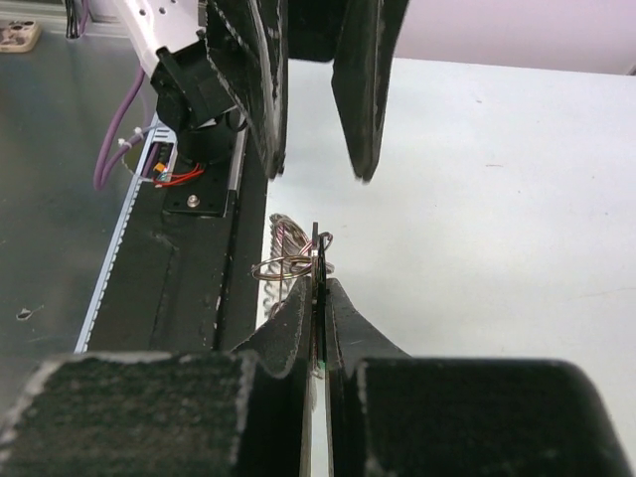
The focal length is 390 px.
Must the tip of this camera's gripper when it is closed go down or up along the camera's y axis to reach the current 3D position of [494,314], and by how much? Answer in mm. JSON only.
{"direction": "down", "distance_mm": 63}

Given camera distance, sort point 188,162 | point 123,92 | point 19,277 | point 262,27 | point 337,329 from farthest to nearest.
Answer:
point 123,92 → point 188,162 → point 19,277 → point 262,27 → point 337,329

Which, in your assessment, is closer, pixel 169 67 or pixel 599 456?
pixel 599 456

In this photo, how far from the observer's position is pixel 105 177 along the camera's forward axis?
1.558ft

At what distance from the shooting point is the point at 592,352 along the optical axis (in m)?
0.404

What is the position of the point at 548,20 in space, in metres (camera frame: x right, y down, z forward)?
(0.384, -0.375, 0.653)

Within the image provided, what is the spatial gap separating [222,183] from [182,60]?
0.146 metres

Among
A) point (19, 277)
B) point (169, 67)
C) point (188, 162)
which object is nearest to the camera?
point (169, 67)

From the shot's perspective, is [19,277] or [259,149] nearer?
[259,149]

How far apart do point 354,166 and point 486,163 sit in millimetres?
450

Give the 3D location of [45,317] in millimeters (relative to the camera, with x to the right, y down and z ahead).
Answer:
(-273, 76, 379)

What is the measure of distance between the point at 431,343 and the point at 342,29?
0.319 metres

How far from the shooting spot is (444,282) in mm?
436

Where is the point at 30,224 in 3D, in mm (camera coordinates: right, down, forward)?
(-330, -19, 434)

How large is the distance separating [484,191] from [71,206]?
51.3 centimetres

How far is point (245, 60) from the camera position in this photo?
0.162m

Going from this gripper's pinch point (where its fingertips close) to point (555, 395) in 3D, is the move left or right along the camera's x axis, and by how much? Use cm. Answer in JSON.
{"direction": "right", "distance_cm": 2.1}

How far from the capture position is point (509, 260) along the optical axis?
457 millimetres

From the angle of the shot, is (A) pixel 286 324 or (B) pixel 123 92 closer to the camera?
(A) pixel 286 324

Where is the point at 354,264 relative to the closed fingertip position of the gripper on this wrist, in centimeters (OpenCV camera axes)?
(3.7, 1.0, 29.1)

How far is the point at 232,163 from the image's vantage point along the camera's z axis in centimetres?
50.1

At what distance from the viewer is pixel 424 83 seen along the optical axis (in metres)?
0.628

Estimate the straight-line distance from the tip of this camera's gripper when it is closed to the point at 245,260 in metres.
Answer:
0.298

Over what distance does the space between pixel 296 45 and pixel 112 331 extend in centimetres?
32.5

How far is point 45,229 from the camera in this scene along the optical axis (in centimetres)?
43.2

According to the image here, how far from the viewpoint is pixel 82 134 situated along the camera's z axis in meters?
0.513

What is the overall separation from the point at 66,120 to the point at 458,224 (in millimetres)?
539
